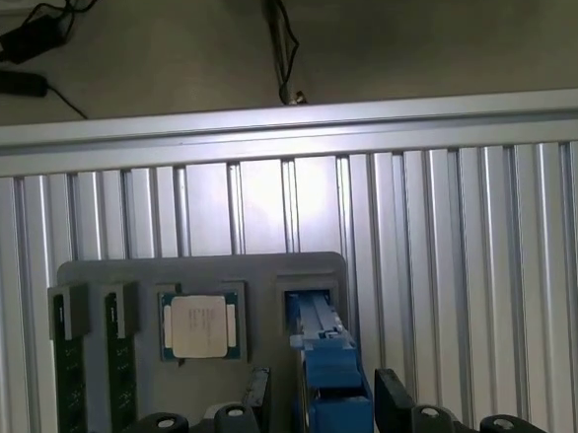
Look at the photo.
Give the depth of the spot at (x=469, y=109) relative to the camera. Along the camera's viewing axis, the spot at (x=469, y=109) is 27.8 cm out.
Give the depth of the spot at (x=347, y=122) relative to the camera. Along the camera's viewing axis, the spot at (x=347, y=122) is 28.2 cm out.
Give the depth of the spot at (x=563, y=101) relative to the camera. Along the camera's viewing axis, the spot at (x=563, y=101) is 27.6 cm out.
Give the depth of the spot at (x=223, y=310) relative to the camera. Along the camera's viewing axis, the spot at (x=223, y=310) is 25.6 cm out.
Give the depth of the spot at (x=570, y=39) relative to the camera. Along the camera's viewing axis, the spot at (x=570, y=39) is 110.1 cm out.
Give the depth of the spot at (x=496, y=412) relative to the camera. Along the camera's viewing axis, the spot at (x=496, y=412) is 27.0 cm out.
